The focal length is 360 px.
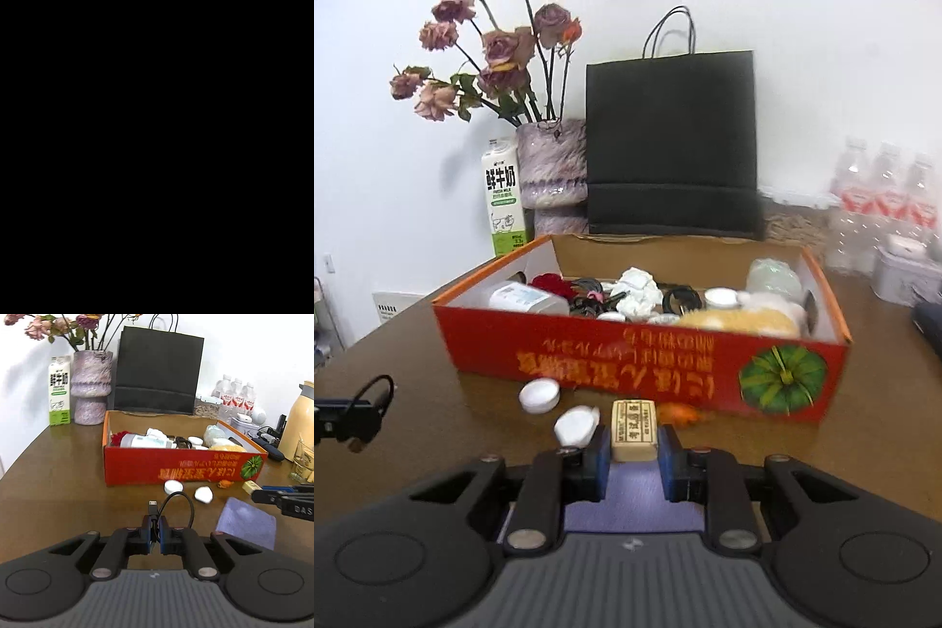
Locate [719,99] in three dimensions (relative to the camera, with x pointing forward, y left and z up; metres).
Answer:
(0.407, -0.119, 0.288)

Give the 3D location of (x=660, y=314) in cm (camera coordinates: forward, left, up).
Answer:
(36.7, -3.3, -0.1)

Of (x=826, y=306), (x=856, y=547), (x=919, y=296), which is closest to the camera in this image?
(x=856, y=547)

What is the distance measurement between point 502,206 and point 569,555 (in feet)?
2.152

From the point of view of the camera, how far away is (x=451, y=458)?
0.215 m

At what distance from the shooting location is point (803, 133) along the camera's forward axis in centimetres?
47.1

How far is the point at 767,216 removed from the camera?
462 millimetres

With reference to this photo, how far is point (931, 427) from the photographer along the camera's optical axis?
0.657 ft

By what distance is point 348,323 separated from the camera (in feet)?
4.186

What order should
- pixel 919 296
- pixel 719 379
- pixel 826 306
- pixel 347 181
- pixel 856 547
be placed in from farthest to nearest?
pixel 347 181 > pixel 919 296 > pixel 826 306 > pixel 719 379 > pixel 856 547

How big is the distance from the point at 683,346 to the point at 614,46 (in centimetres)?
57.0

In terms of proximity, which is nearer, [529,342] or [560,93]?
[529,342]

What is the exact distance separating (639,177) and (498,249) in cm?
31.5

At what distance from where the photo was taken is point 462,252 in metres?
0.841

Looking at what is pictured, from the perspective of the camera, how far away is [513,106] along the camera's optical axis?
50.3 cm

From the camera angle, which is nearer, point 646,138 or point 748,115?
point 748,115

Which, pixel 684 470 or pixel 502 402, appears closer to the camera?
pixel 684 470

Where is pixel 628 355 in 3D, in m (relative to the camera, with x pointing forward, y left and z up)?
(0.243, -0.001, -0.029)

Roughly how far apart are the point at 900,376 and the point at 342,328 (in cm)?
195.0

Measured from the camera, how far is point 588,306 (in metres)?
0.381

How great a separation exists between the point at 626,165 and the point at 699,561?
52.0 cm

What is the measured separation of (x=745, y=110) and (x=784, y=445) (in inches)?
15.90

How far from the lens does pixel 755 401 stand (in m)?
0.230
